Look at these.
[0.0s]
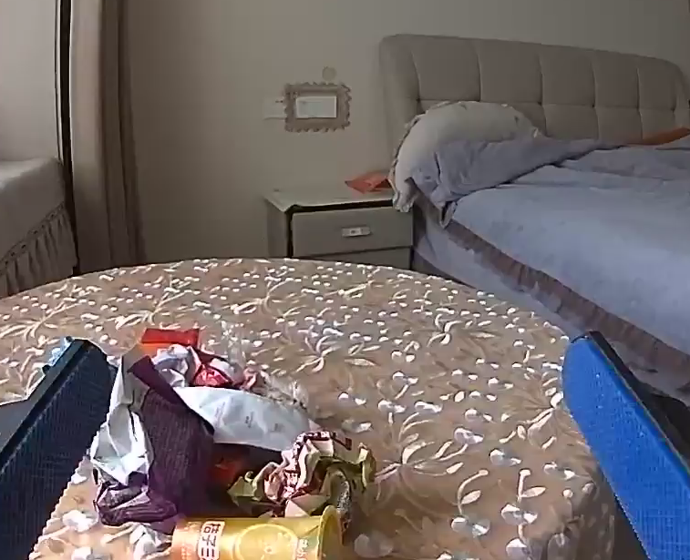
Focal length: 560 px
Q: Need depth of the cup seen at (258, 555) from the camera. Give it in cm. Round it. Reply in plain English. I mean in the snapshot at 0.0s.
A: Close to 27 centimetres.
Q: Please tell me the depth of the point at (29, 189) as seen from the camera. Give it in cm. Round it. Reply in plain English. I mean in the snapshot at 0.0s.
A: 120 centimetres from the camera.
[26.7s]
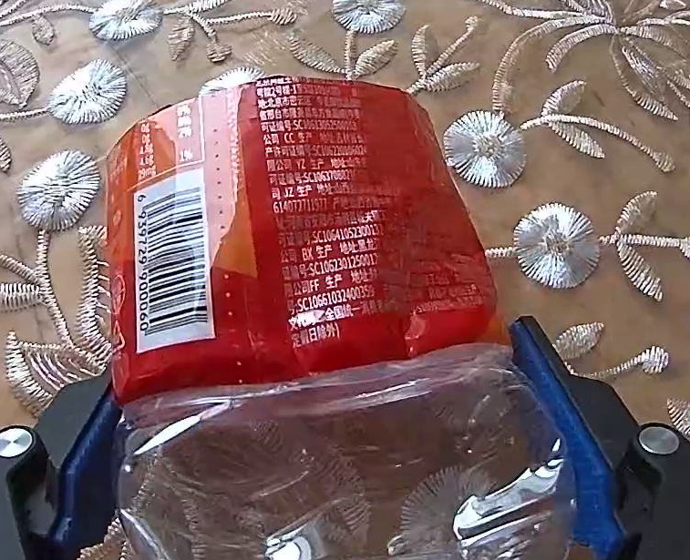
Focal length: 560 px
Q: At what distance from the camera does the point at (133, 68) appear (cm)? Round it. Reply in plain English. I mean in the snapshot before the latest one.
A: Looks like 190 centimetres.
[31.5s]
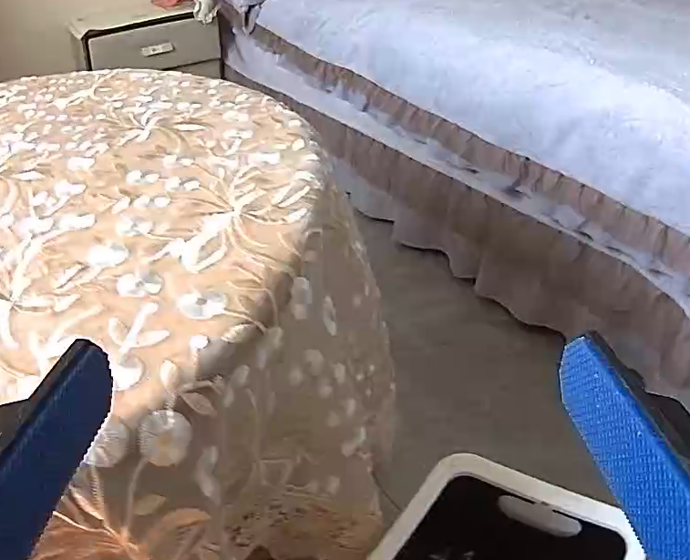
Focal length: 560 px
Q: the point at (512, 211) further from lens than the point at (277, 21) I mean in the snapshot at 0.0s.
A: no
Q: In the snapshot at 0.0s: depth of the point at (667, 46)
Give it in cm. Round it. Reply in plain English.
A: 264 centimetres, roughly.
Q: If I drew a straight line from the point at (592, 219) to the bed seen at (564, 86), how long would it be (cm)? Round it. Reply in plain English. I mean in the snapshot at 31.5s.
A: Looks like 21 centimetres.
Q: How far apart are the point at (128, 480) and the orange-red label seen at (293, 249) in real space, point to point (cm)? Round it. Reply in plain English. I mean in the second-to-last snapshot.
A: 5 centimetres or so.
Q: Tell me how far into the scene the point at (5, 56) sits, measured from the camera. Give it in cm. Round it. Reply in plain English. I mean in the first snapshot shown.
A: Depth: 142 centimetres.
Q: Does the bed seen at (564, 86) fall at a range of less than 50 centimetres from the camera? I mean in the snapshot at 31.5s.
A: no
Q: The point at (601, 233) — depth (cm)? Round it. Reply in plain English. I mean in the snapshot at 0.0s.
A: It's about 123 centimetres away.
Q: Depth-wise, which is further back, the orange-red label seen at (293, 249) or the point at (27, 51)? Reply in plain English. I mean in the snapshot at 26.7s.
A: The point at (27, 51) is further.
